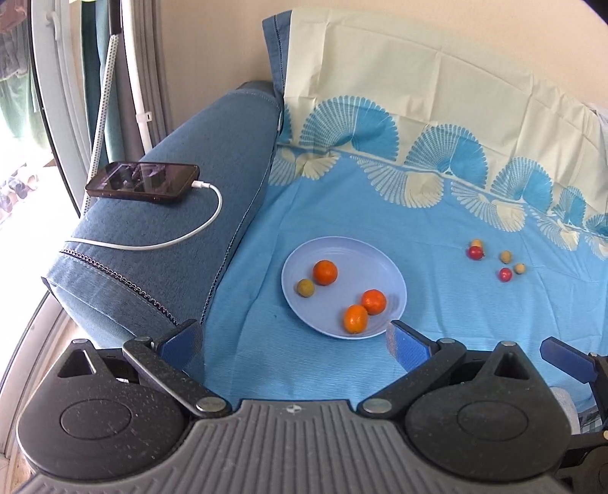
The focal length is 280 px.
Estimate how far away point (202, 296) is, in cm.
34.0
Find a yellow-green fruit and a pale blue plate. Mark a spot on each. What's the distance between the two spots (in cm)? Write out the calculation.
Yellow-green fruit: at (304, 287), depth ~ 41.1 cm
Pale blue plate: at (364, 268), depth ~ 46.3 cm
Difference across the image ~ 10.4 cm
Depth difference = 46.3 - 41.1 = 5.2 cm
Distance = sqrt(difference across the image**2 + depth difference**2) = sqrt(10.4**2 + 5.2**2) = 11.6 cm
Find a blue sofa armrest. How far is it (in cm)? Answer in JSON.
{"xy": [121, 295], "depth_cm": 22.7}
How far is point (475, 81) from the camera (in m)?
0.54
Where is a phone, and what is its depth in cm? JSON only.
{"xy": [152, 182], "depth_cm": 31.4}
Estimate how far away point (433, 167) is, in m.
0.69
